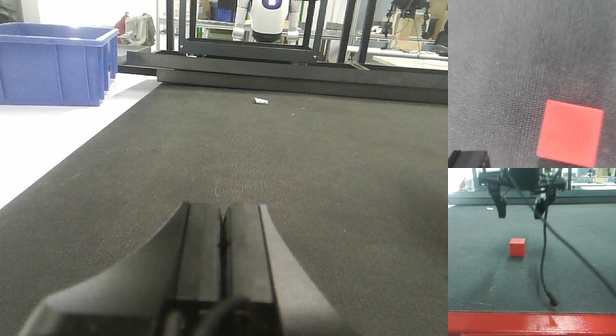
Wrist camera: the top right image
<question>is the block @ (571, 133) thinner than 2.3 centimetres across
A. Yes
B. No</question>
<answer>B</answer>
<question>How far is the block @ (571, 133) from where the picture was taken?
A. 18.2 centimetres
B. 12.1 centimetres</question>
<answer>A</answer>
